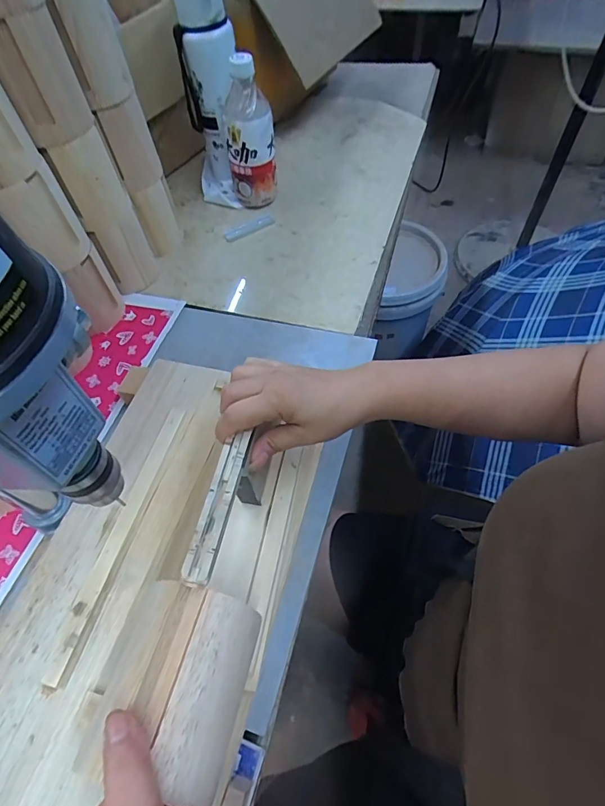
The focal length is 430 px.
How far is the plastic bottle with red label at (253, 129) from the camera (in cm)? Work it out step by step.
Endpoints: (243, 51), (253, 208)
Physical size ≈ 22.3 cm
Apparent size = √((253 − 243)² + (208 − 51)²) = 157 px
Distance from the camera = focal length × physical size / apparent size = 430 × 22.3 / 157 = 61.1 cm
